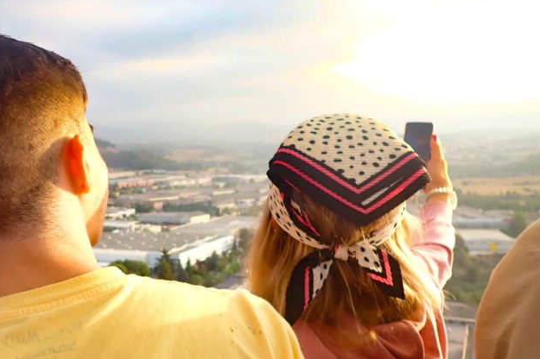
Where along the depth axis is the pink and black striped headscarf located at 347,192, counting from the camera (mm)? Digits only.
1027

